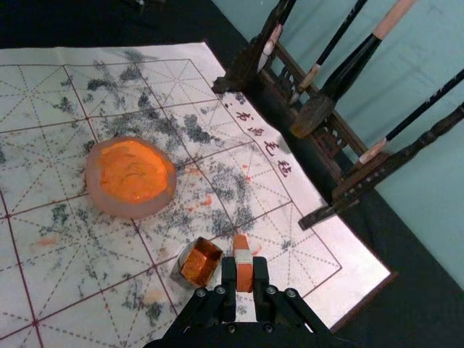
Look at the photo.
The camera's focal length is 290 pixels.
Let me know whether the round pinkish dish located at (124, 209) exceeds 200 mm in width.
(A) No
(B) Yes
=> A
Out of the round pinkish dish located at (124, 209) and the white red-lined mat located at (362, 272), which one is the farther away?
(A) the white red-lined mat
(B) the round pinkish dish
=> A
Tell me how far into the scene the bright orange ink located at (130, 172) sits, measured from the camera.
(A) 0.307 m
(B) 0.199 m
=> A
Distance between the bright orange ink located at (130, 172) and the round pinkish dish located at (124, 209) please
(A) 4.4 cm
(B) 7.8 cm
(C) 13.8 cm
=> A
